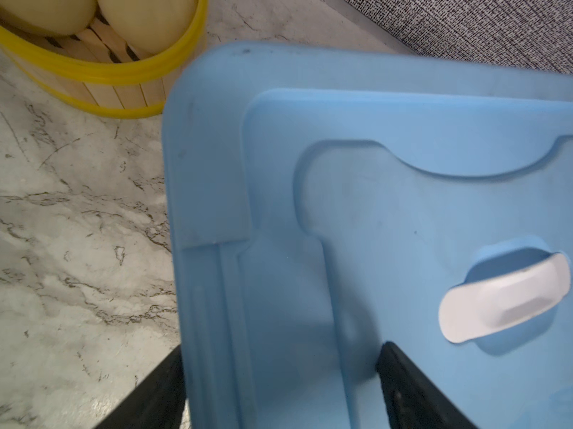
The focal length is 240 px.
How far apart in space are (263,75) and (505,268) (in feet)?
0.493

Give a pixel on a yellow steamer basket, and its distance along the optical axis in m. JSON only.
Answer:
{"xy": [97, 85], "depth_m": 0.175}

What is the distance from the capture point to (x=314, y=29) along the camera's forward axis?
1.026 feet

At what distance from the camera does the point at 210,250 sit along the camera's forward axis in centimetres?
7.6

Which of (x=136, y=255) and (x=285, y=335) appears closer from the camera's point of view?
(x=285, y=335)

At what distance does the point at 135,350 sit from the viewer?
214mm

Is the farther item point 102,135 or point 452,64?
point 102,135

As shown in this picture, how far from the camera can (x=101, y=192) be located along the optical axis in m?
0.213

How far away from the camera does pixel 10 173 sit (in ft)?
0.623

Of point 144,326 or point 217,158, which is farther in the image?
point 144,326

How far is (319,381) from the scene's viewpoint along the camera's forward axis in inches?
3.40

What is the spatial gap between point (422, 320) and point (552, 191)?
0.119 m

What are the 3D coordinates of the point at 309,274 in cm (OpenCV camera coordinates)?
(0.9, 2.1, 9.1)

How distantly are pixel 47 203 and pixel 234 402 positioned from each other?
0.755 feet

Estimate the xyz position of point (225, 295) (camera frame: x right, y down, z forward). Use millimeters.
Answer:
(-20, 24, 76)

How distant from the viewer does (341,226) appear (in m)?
0.098

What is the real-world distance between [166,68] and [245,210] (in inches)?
6.59

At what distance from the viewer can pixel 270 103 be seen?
93mm
